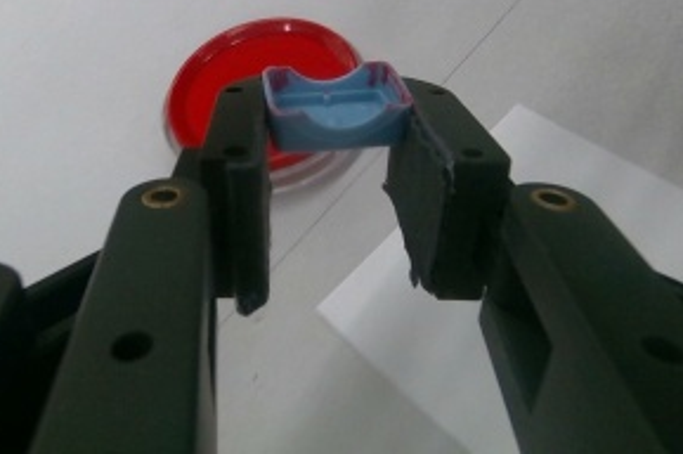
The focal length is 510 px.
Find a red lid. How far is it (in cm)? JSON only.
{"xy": [265, 43], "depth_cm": 21.2}
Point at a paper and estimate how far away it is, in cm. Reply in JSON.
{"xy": [414, 334], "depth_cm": 14.9}
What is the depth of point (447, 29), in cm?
21.5
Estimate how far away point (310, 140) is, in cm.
8.5
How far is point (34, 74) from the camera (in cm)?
24.9
